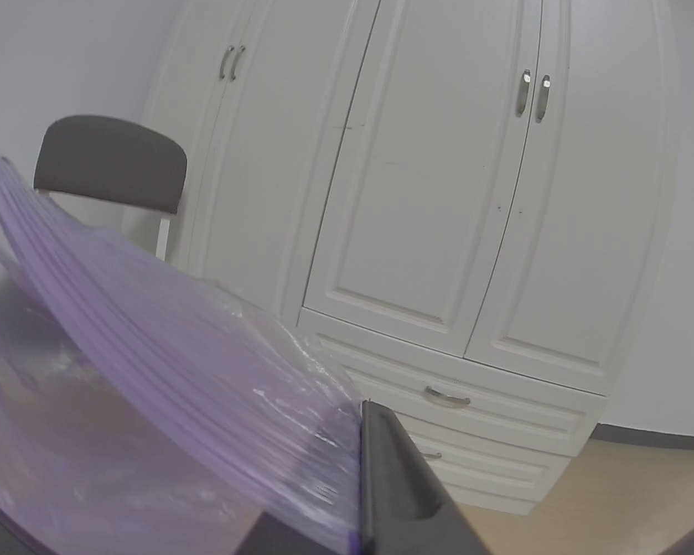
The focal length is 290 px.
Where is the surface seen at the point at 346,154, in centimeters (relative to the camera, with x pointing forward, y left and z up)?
(61.1, 0.1, 27.5)

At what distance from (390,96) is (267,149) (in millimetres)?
321

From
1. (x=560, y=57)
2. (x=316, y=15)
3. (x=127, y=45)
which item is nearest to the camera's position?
(x=560, y=57)

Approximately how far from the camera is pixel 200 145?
0.708 metres

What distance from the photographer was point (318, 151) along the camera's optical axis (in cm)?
62.6

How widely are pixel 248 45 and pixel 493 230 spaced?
80.1cm

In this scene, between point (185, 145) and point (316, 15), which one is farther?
point (185, 145)

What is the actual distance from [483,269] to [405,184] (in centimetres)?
24.7

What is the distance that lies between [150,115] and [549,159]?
1.147 m

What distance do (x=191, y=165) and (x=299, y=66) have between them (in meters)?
0.405

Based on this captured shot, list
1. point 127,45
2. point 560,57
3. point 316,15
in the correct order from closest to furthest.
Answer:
point 560,57, point 316,15, point 127,45

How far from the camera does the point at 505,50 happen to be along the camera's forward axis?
0.480m

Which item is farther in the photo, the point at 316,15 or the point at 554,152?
the point at 316,15

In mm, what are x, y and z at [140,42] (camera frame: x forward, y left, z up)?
(711, 770, 843)

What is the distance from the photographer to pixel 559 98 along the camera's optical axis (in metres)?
0.468

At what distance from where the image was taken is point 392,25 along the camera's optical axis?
1.746ft

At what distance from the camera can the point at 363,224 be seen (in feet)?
2.052

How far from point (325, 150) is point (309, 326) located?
41.6cm

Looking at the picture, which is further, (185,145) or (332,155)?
(185,145)

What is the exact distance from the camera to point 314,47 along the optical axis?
23.11 inches

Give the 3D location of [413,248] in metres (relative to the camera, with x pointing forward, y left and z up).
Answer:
(0.606, -0.142, 0.063)

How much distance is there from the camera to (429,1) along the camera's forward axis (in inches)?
19.63

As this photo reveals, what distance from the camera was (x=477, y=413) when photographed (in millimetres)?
613
